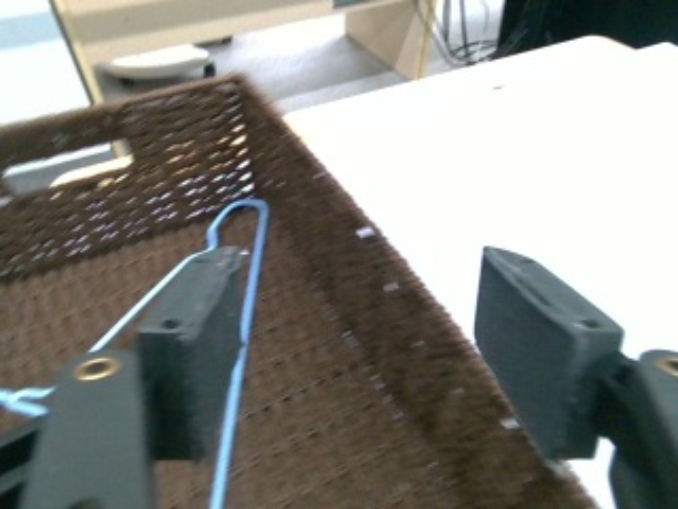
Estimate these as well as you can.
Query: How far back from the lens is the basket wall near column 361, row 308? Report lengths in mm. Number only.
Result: 270
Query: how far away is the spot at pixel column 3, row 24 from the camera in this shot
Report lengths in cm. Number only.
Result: 103.7
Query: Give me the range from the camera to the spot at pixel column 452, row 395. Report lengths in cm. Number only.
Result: 20.9
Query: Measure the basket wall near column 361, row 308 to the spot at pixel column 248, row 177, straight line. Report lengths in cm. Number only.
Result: 17.1
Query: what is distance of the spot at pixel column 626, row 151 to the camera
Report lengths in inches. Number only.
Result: 18.7
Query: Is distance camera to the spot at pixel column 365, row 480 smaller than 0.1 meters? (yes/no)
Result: No.
